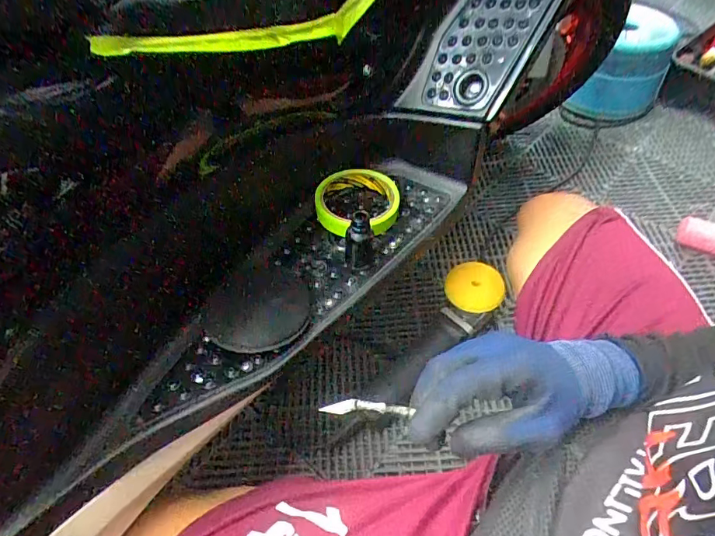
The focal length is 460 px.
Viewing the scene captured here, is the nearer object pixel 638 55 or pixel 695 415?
pixel 695 415

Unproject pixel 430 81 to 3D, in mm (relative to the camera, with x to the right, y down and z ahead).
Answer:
(76, -193, 480)

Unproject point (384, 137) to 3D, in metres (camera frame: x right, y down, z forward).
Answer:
(0.030, -0.149, 0.526)

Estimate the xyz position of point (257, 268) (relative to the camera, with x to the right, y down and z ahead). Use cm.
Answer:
(-9.8, 0.0, 45.5)

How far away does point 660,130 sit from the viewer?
39.59 inches

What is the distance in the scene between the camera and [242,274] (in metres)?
0.453

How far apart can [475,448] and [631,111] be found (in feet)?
3.342

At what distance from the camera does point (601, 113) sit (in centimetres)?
103.7

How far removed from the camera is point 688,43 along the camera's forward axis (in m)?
0.978

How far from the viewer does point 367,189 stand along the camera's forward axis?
1.796ft

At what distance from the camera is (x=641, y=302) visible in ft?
1.545

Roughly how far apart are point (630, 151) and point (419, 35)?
0.775 m

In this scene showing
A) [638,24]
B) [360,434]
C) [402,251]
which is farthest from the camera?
[638,24]

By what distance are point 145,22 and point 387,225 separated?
1.047 ft

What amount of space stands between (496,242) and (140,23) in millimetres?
689

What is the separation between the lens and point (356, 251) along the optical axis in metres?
0.479

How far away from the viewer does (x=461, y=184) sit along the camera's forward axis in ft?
1.766

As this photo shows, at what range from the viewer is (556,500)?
1.067 ft

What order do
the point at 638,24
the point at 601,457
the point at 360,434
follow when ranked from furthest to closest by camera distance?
the point at 638,24 → the point at 360,434 → the point at 601,457

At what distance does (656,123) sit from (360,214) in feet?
2.760

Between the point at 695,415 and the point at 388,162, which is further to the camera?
the point at 388,162

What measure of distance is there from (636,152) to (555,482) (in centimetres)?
89.6
